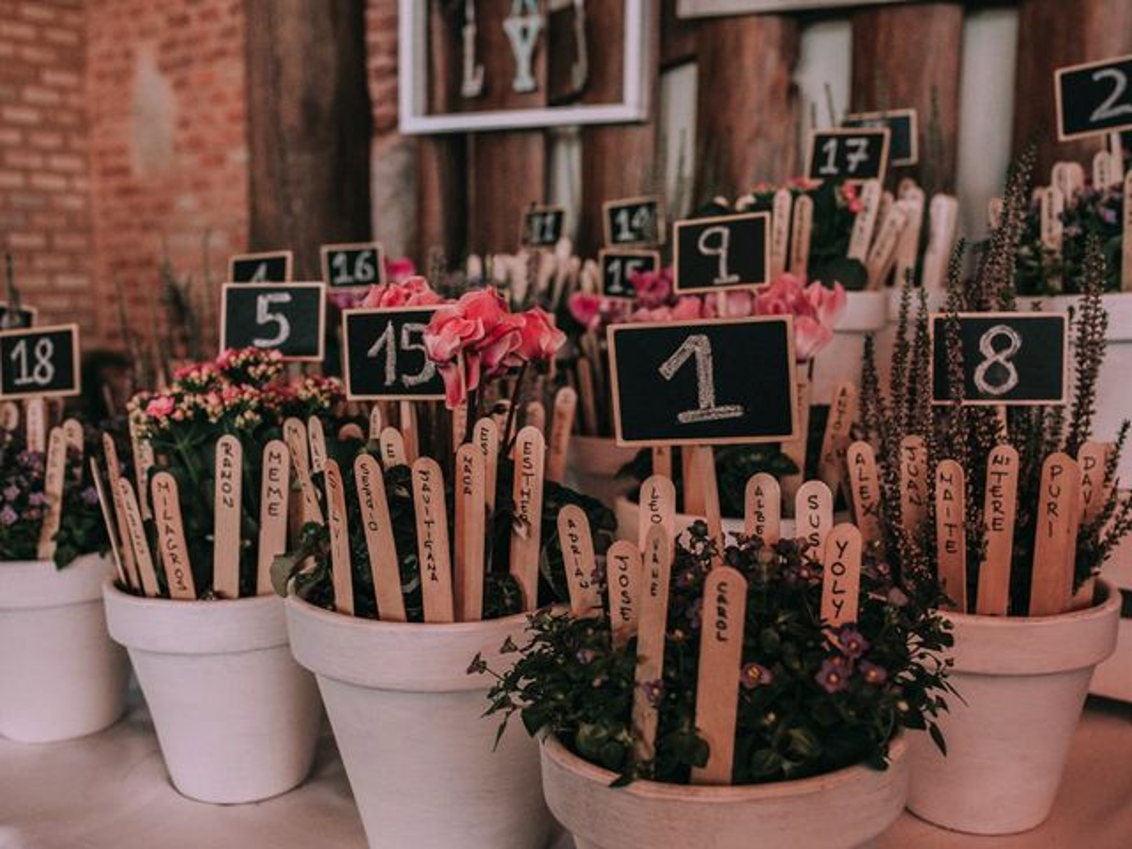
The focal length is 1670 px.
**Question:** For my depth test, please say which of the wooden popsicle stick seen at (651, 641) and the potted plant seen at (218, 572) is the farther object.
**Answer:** potted plant

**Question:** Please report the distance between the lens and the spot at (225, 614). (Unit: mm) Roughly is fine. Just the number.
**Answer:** 902

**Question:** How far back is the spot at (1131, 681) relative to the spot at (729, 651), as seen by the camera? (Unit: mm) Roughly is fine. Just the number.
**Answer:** 296

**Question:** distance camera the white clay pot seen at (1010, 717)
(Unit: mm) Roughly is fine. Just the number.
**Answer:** 827

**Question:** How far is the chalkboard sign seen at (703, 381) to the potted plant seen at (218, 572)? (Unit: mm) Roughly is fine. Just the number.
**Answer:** 302

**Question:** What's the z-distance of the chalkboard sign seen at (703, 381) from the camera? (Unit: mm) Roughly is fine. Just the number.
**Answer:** 790

